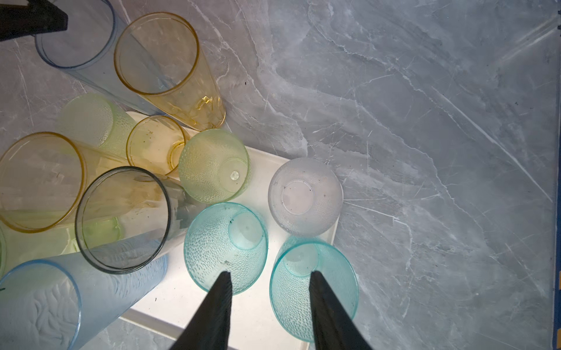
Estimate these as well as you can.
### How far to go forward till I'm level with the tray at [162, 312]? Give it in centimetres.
Approx. 10.7 cm.

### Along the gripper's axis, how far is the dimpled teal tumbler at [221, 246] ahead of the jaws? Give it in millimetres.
Around 81 mm forward.

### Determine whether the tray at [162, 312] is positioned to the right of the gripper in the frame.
no

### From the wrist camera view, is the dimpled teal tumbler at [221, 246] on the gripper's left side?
yes

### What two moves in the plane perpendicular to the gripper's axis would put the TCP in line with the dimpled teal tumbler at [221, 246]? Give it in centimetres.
Move 5.0 cm left and 6.3 cm down.

